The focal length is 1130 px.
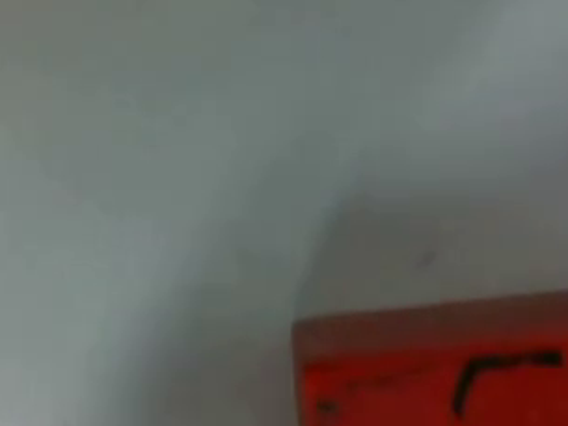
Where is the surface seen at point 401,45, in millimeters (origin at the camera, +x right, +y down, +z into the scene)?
(14, -20, 136)

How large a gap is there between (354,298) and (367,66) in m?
0.028

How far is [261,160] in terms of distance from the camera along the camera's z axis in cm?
13.5

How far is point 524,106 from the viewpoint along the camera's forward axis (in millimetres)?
136

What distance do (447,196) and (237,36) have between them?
3.1 centimetres

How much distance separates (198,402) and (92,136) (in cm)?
3.4

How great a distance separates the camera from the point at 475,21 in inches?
5.38

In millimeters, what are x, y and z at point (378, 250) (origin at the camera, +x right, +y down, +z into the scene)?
(11, 4, 135)

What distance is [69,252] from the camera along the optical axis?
134 millimetres

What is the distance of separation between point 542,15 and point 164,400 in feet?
0.209

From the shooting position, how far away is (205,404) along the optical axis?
13.4 centimetres

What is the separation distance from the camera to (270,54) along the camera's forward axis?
136 millimetres

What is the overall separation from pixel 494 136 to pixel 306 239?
25mm

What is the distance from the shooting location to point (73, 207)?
135mm

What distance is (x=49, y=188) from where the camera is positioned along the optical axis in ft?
0.442

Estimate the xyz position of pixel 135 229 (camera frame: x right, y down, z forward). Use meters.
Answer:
(-0.018, 0.002, 0.135)

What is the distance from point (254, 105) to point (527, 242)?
0.119 ft

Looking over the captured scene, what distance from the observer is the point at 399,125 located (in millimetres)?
136
